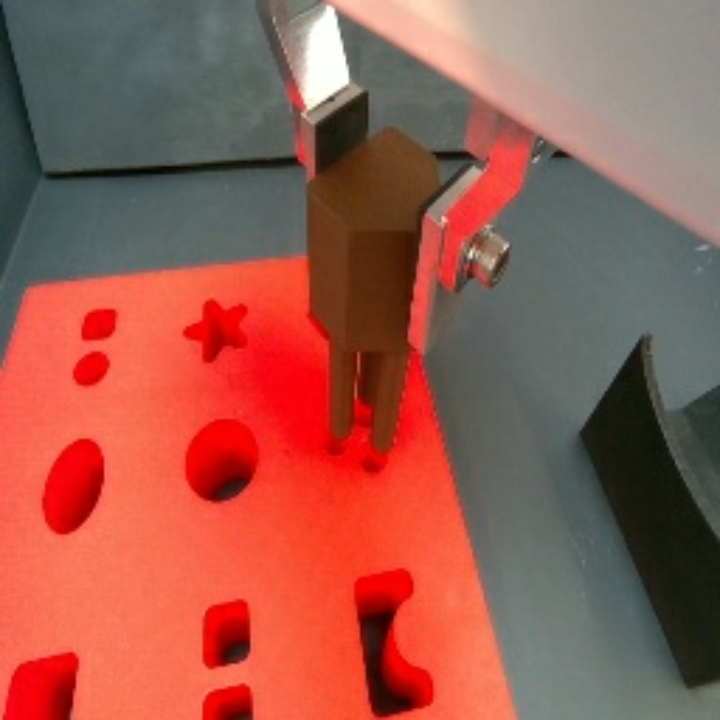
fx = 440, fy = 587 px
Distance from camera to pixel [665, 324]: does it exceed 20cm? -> yes
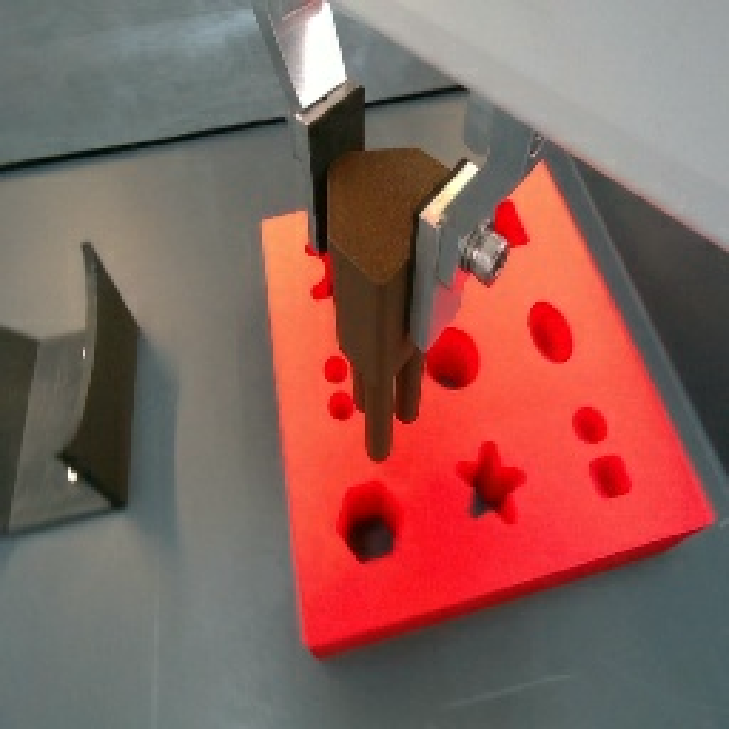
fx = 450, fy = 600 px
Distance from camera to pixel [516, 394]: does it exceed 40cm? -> no
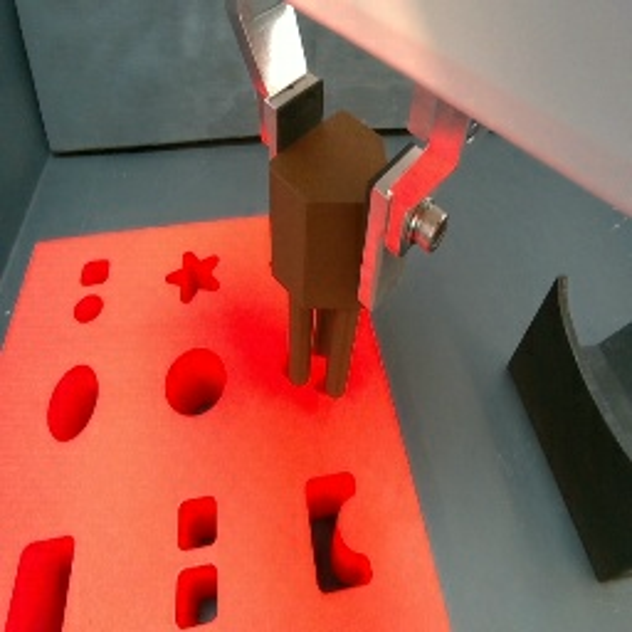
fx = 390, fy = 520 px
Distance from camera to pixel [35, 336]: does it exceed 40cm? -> no
